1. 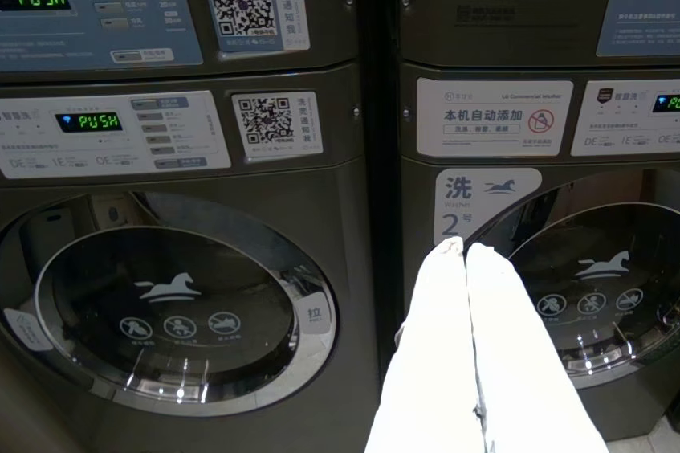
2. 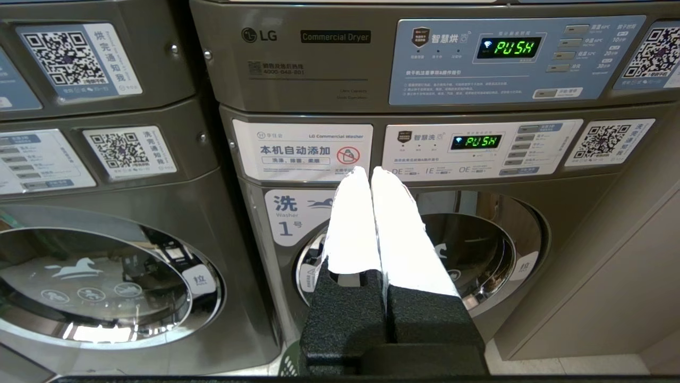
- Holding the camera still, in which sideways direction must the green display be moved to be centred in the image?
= left
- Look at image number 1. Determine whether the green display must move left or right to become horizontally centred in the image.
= right
